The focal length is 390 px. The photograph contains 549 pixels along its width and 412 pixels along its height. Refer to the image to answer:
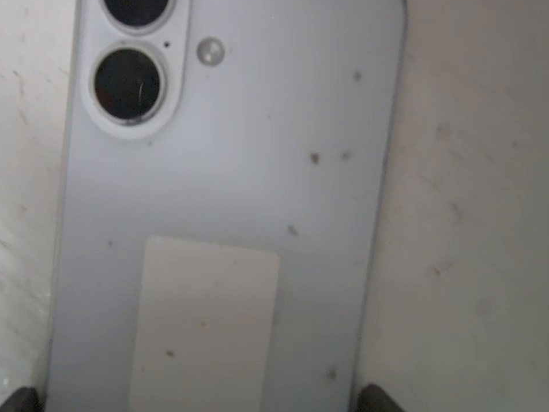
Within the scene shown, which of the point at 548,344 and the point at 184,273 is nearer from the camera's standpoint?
the point at 184,273

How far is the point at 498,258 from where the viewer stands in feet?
0.34

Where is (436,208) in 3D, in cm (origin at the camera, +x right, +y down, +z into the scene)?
(3.6, 0.0, 9.9)

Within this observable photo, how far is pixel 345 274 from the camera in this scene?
0.10m

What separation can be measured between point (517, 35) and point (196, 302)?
0.09 m

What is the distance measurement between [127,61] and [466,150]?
78 mm

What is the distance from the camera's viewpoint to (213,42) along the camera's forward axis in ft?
0.27

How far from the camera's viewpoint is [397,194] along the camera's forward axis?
9.7 centimetres

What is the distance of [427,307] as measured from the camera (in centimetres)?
10.3

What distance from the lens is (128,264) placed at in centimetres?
8.7

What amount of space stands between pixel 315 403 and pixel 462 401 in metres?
0.04

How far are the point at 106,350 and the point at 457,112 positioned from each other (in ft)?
0.31

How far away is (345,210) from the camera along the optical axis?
94 mm

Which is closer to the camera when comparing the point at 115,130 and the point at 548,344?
the point at 115,130

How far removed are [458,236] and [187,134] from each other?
0.07 metres

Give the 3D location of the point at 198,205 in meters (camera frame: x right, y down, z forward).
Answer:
(-0.018, 0.000, 0.087)

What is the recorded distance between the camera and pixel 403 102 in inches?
3.69

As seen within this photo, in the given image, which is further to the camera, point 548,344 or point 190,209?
point 548,344

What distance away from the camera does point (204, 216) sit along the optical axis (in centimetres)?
8.8

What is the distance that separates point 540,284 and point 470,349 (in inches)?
0.85

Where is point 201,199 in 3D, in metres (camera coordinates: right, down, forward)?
(-0.017, -0.001, 0.087)
